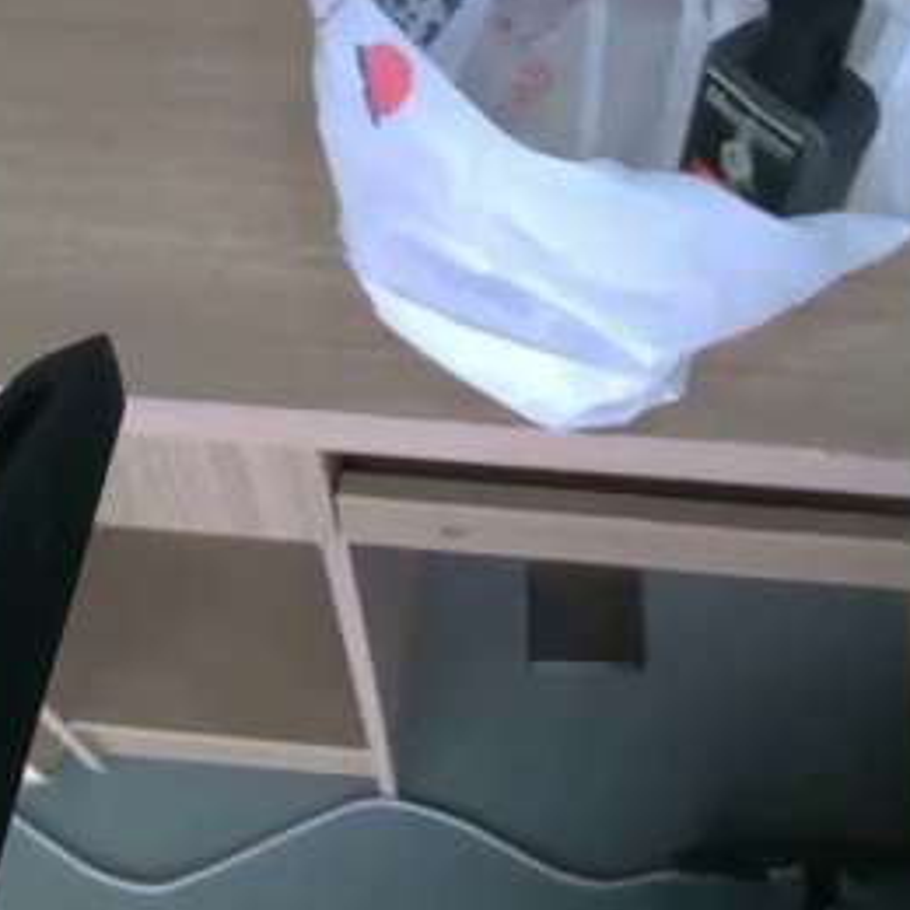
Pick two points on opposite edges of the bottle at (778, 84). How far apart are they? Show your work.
True span ≈ 6.2 cm
Opposite edges: (709, 66), (878, 111)
Span in the image = √((878 - 709)² + (111 - 66)²) = 175 px
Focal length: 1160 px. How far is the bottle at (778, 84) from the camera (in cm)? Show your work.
Distance = focal length · true span / span in the image = 1160 · 6.2 / 175 = 41.1 cm
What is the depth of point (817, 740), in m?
1.096
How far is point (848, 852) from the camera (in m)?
1.040
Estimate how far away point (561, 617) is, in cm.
114.9
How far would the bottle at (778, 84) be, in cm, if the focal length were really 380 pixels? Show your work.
Distance = focal length · true span / span in the image = 380 · 6.2 / 175 = 13.5 cm
